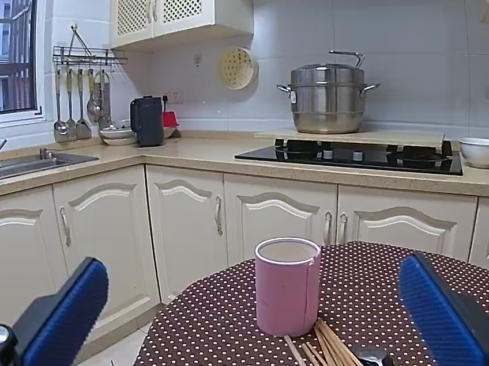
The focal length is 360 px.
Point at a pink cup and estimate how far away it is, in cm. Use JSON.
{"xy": [287, 286], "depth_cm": 39.9}
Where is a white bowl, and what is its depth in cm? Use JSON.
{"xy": [480, 152], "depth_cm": 92.4}
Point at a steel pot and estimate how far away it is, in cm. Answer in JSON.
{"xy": [327, 99], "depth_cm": 120.2}
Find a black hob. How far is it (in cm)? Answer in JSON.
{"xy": [350, 157], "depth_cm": 111.1}
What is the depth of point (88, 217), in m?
1.186
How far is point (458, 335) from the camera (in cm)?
7.4
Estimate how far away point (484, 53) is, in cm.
116.7
